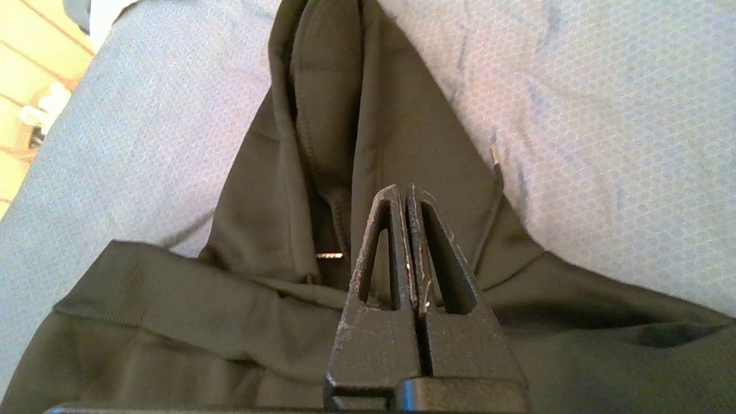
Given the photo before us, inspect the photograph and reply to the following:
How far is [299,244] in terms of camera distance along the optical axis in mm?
272

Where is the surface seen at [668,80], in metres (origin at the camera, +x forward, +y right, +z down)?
(0.270, 0.221, -0.095)

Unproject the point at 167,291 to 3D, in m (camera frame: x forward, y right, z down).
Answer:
(0.283, -0.155, 0.064)

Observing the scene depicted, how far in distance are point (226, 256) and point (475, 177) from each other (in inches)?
8.06

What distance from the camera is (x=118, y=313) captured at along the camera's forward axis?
28.5 cm

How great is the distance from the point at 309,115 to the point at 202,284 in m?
0.154

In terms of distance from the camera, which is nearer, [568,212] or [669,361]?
[669,361]

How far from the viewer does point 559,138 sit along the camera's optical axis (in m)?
0.277

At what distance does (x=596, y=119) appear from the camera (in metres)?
0.275

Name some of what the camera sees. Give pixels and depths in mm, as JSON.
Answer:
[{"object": "ribbed hem", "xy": [190, 287], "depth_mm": 281}]

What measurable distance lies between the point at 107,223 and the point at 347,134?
26.4cm

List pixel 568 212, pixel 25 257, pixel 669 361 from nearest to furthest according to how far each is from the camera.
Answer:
pixel 669 361 → pixel 568 212 → pixel 25 257

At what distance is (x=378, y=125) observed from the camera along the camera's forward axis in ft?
0.974

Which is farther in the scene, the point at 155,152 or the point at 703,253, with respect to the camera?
the point at 155,152

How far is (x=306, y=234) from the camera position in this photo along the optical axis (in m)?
0.276

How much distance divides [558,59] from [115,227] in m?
0.432

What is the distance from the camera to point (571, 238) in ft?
0.827

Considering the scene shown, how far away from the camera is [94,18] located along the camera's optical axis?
1.757ft
